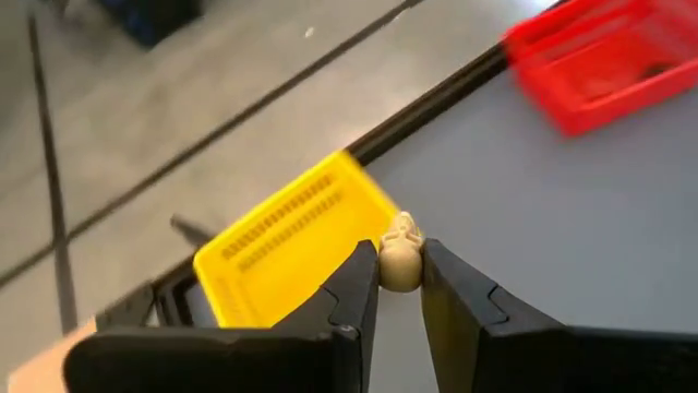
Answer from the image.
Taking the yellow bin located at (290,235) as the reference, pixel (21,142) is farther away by 1.76m.
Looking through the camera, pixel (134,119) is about 1.90m away.
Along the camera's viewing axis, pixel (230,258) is 0.31m out.
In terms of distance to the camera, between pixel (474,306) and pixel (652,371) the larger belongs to pixel (474,306).
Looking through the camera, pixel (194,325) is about 0.33m away.
